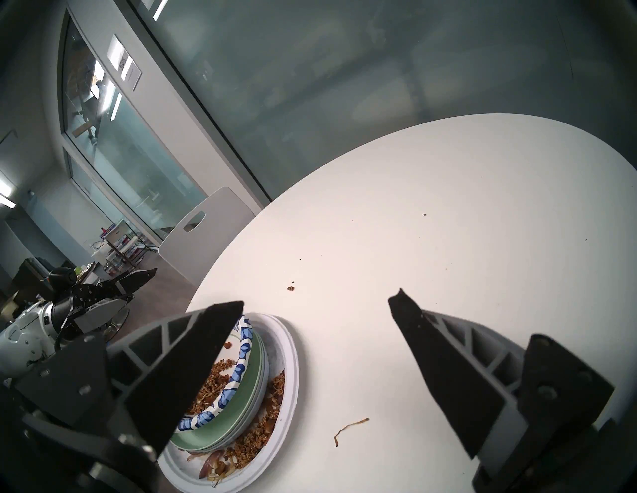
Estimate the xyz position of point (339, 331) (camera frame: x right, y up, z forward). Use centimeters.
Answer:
(3.2, -11.6, 30.4)

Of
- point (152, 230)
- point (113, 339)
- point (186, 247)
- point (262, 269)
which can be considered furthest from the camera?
point (152, 230)

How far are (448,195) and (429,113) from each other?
1.612ft

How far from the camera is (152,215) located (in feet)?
11.140

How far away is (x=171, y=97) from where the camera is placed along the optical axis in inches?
40.75

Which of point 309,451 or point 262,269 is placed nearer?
point 309,451

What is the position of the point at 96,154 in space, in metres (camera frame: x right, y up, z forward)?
(-2.948, 1.175, 2.747)

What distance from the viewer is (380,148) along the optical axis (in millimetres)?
659

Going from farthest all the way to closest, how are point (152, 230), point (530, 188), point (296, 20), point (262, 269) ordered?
point (152, 230)
point (296, 20)
point (262, 269)
point (530, 188)

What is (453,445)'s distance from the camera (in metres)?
0.160

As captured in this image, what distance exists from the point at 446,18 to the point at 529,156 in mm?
466

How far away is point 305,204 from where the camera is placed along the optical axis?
0.640 meters

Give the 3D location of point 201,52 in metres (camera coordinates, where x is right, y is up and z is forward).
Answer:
(-0.469, 0.778, 0.869)

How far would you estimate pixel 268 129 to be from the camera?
1048 mm

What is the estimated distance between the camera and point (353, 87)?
768mm

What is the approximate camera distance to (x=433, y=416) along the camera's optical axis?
0.613ft

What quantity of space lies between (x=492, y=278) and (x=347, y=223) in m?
0.274

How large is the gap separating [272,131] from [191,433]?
1.071 metres

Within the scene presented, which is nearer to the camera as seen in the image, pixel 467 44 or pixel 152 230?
pixel 467 44

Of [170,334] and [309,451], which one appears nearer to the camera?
[170,334]

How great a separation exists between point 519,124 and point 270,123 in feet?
2.959

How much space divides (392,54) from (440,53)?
5.41 inches

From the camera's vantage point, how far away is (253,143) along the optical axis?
114.2 centimetres
